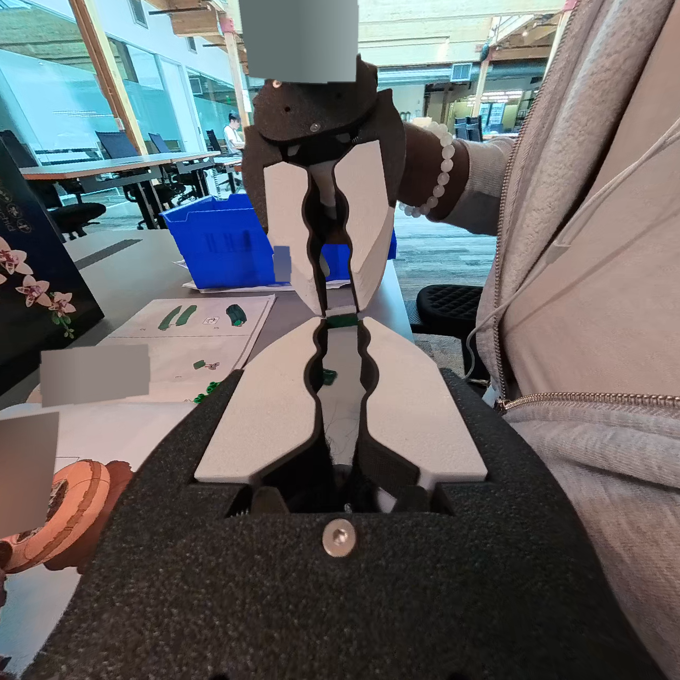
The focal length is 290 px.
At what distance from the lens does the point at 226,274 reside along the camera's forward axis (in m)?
0.40

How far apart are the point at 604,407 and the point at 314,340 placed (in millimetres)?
120

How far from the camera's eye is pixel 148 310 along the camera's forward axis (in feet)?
1.24

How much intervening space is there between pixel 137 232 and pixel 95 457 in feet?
2.42

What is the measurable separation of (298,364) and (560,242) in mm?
176

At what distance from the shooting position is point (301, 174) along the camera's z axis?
0.521 feet

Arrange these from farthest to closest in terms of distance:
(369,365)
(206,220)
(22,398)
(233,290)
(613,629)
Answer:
(233,290)
(206,220)
(22,398)
(369,365)
(613,629)

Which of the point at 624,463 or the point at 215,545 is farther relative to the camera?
the point at 624,463

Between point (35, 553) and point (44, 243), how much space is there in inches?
11.42

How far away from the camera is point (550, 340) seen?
173 millimetres

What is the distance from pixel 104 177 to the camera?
2160mm

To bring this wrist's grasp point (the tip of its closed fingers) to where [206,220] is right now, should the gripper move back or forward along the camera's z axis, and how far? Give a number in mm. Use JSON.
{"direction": "forward", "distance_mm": 205}

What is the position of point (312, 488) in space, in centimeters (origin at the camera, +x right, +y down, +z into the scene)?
(-1.7, 9.1, 17.5)

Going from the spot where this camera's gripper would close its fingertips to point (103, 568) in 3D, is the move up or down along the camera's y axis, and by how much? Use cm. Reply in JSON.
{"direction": "down", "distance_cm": 4.9}

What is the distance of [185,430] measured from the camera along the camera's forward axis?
75mm

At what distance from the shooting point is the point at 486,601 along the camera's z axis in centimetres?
4.2

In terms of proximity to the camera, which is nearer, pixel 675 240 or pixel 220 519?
pixel 220 519

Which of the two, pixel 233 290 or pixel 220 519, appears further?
pixel 233 290

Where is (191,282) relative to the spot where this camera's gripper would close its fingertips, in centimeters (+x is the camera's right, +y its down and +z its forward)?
(-22.6, -7.8, 29.1)

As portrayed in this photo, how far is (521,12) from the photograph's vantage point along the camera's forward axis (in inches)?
175.03

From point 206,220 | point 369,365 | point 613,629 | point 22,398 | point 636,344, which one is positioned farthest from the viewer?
point 206,220

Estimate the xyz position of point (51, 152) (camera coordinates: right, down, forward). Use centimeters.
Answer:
(-379.5, -247.2, 375.3)

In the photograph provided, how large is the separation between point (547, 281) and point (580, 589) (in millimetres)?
178

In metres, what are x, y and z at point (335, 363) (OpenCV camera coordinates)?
(-0.004, 0.023, 0.274)

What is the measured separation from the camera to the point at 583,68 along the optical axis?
15.1 cm

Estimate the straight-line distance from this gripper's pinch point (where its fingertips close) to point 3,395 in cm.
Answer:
32.6

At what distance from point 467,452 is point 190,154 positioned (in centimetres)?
410.3
